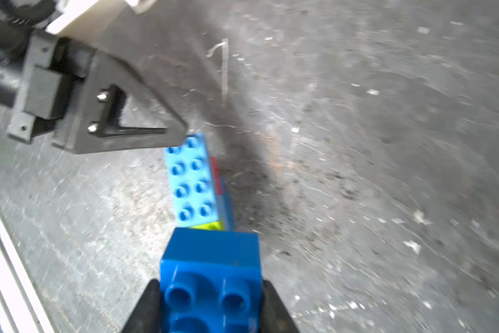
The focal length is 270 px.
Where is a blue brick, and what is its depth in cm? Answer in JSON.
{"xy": [210, 272], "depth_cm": 8.2}
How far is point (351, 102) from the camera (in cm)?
25.5
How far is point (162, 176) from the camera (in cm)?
28.9
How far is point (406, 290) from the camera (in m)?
0.233
